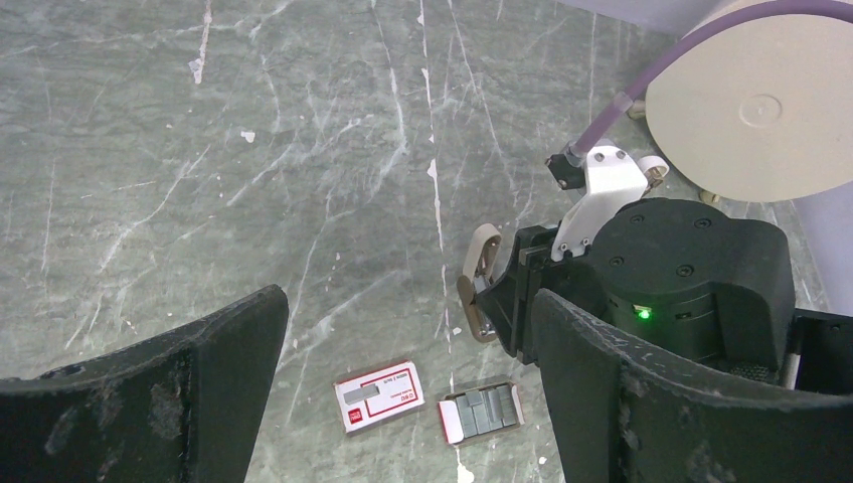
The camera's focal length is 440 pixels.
Where along the depth axis is the little red-and-white box seen at (383, 392), counting from the camera in cm? Just the number.
=> 35.1
How far to the left or right of where the gripper is pointing is the little red-and-white box seen at (383, 392) in cm?
=> left 2.8
